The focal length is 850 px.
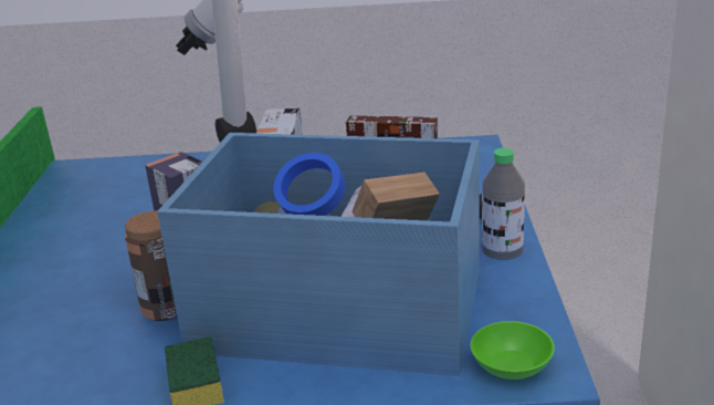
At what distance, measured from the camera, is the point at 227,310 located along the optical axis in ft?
3.718

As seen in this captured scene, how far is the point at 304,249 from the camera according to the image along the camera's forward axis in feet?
3.484

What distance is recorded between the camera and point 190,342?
44.79 inches

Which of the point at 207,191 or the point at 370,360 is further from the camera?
the point at 207,191

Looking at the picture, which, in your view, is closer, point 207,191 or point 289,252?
point 289,252

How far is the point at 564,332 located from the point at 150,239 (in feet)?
1.921

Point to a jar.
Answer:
(149, 267)

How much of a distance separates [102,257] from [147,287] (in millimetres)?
250

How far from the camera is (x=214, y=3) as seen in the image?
145.0 centimetres

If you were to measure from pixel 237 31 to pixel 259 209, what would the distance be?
1.176ft

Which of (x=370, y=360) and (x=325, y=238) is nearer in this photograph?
(x=325, y=238)

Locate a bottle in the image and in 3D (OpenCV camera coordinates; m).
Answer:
[503, 208], at (0.225, 0.009, 1.304)

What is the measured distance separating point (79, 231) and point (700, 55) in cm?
118.2

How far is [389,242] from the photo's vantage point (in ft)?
3.380

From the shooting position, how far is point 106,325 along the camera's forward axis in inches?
49.53

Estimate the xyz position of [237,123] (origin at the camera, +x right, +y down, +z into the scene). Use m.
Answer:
(-0.219, -0.145, 1.573)

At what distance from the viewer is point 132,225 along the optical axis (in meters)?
1.211

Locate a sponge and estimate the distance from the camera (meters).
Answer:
[192, 375], 1.074 meters

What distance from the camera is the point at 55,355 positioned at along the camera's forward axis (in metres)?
1.201

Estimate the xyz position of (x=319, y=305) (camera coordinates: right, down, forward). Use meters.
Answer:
(-0.047, 0.132, 1.096)
